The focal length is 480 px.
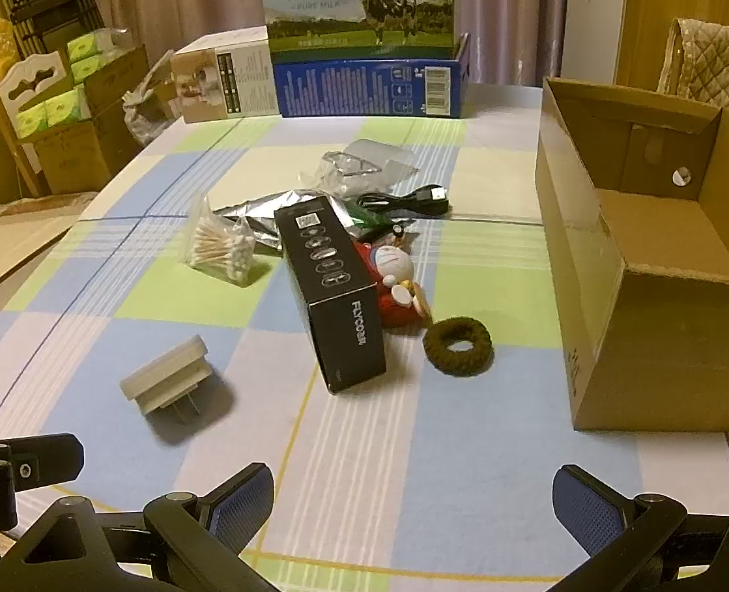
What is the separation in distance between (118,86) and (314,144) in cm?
99.9

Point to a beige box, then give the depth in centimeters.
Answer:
[221,77], 70.8 centimeters

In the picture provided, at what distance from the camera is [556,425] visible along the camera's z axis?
28.5 cm

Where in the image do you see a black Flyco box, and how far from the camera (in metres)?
(331, 288), 0.285 metres

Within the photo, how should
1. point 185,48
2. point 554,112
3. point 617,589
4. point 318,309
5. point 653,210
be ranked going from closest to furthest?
point 617,589 < point 318,309 < point 554,112 < point 653,210 < point 185,48

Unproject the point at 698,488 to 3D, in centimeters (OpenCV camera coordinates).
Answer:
(20.5, 11.4, 23.2)

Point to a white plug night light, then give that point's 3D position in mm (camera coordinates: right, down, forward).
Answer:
[166, 378], at (-124, 48, 285)

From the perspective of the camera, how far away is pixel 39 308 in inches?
17.59

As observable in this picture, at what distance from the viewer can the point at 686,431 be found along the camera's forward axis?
26.3cm

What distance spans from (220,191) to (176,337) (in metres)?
0.249

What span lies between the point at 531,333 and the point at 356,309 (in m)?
0.145

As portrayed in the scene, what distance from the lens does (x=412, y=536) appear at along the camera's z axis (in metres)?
0.242

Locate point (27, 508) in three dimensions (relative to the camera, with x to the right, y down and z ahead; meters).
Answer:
(-0.250, 0.141, 0.266)

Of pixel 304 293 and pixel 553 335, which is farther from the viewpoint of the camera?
pixel 553 335

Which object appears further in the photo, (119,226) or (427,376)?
(119,226)

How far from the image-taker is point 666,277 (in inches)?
7.70

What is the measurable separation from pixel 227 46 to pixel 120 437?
61.0cm

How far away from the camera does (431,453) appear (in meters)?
0.281

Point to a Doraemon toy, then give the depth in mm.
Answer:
(397, 275), 361 mm

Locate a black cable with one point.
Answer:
(407, 200)

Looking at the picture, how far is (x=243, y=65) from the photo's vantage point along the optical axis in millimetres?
689

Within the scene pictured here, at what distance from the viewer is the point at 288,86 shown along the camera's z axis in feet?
2.279

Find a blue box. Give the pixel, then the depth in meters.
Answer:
[368, 83], 0.665 meters
